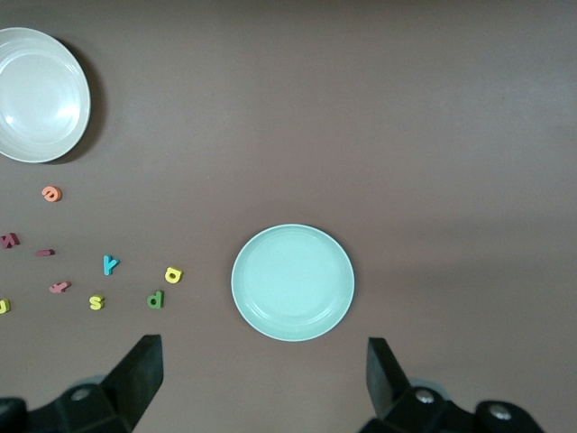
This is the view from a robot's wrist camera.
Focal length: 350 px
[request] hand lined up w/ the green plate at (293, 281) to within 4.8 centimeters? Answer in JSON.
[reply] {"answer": false}
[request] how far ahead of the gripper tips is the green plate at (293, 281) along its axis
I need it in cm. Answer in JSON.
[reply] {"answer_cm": 41.2}
